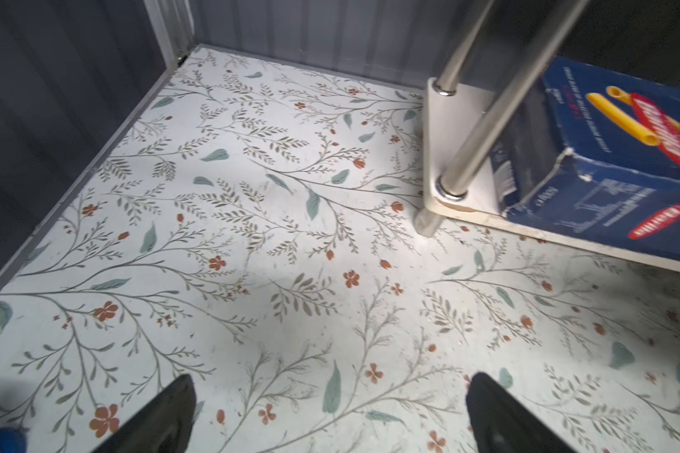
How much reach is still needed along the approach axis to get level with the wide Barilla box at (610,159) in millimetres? 126
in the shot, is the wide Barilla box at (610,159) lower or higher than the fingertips higher
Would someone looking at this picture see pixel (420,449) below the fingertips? yes
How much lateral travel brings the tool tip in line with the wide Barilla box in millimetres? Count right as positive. 193
